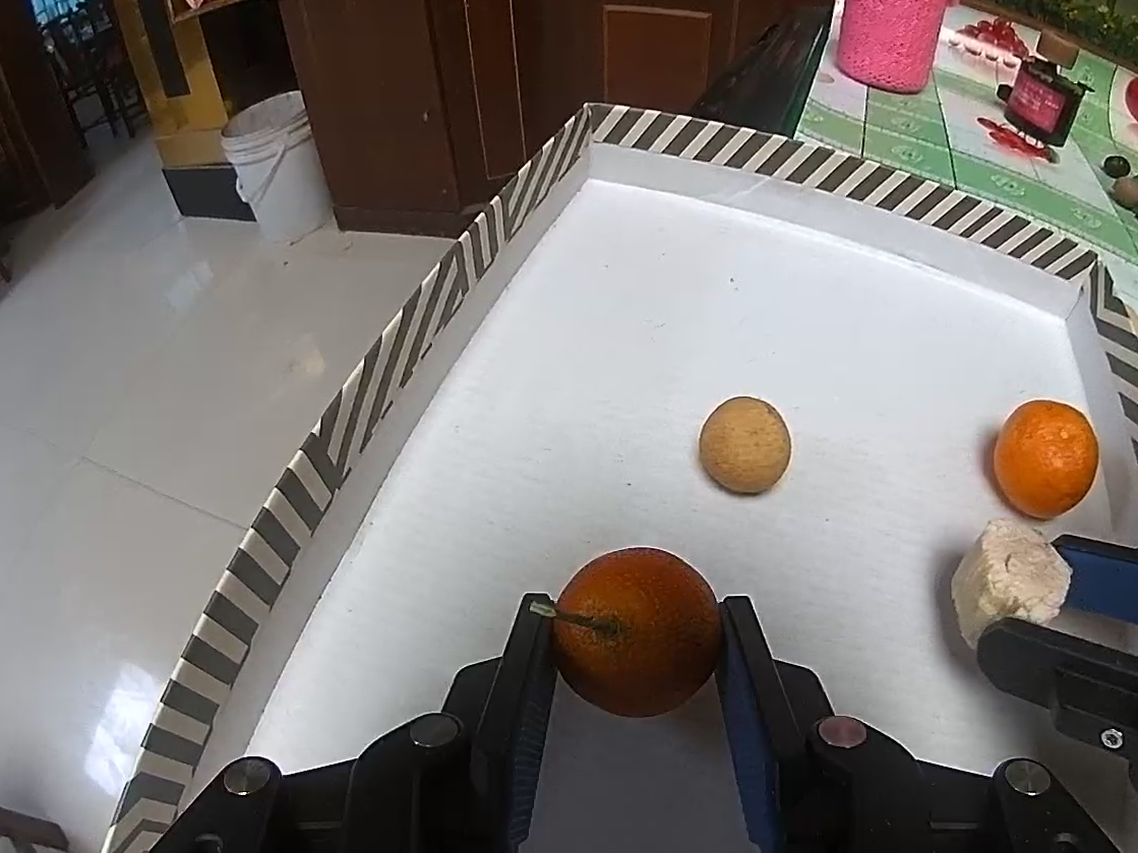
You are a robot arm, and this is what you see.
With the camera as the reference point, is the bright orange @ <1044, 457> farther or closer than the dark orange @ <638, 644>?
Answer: farther
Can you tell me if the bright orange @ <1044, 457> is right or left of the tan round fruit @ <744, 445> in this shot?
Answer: right
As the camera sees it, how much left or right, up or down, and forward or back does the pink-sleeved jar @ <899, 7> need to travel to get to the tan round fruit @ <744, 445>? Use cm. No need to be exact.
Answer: 16 to the left, 32 down and 18 back
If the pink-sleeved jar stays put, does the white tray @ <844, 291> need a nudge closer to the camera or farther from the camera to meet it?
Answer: farther
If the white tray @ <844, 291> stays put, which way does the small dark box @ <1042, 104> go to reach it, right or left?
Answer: left
